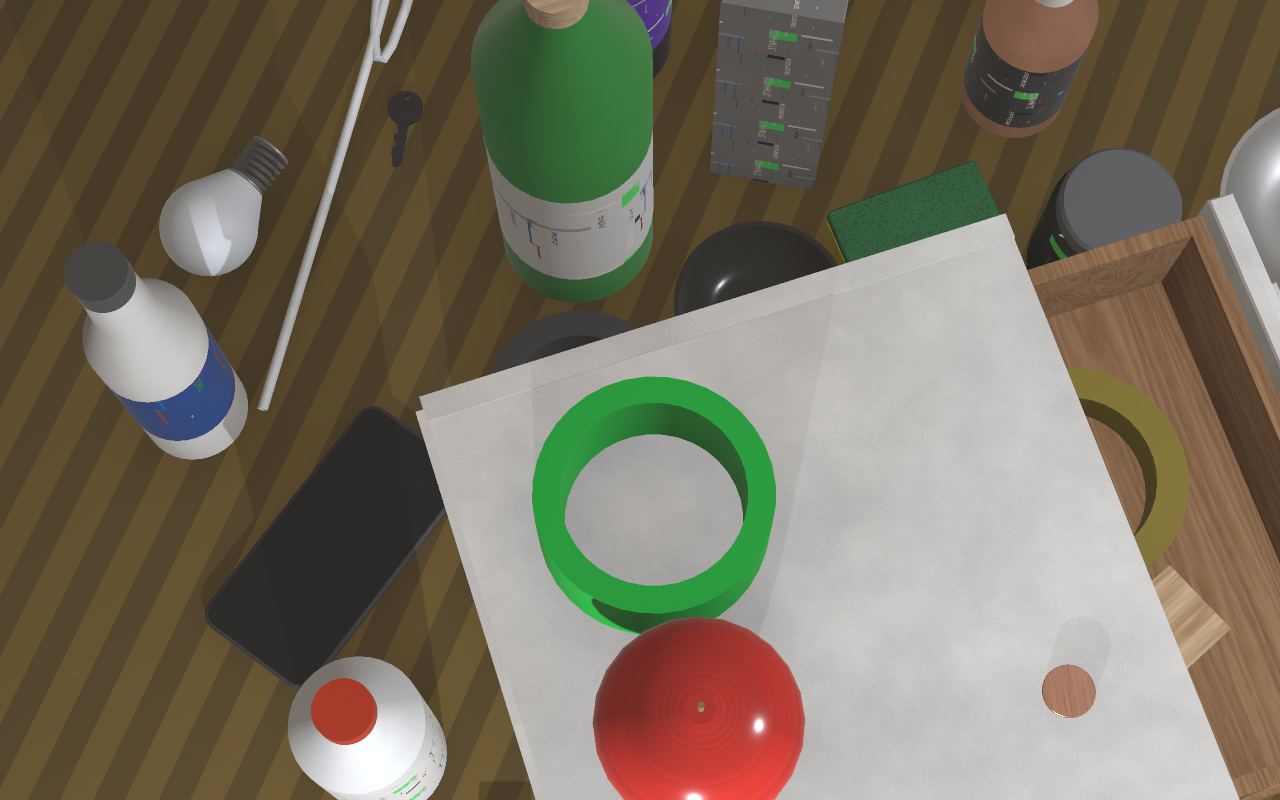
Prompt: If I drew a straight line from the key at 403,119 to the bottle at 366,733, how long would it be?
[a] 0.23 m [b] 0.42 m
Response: b

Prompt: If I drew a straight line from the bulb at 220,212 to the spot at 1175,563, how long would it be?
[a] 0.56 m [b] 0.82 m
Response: a

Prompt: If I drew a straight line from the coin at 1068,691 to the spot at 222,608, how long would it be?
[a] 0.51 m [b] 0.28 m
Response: a

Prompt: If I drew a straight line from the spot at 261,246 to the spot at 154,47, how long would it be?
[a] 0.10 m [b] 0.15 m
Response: b

